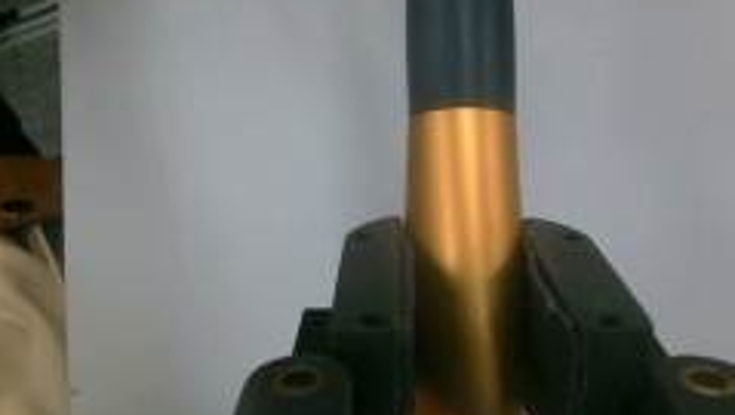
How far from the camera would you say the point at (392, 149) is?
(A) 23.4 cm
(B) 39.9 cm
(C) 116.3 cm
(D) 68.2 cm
A

